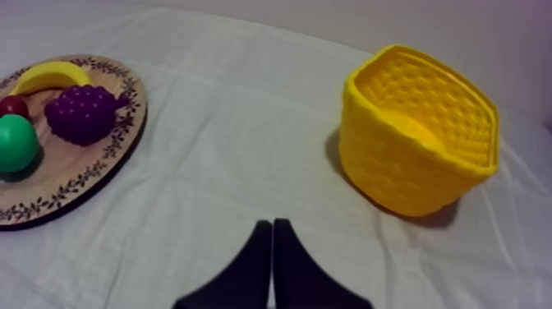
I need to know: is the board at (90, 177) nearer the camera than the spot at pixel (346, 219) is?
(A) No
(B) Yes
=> B
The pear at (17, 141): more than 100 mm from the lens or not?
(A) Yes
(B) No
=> A
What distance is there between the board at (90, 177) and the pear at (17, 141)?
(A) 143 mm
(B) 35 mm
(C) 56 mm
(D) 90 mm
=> D
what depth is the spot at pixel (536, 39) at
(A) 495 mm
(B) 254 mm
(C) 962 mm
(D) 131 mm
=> A
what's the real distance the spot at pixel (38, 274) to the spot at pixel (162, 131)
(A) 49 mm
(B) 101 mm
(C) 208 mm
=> C
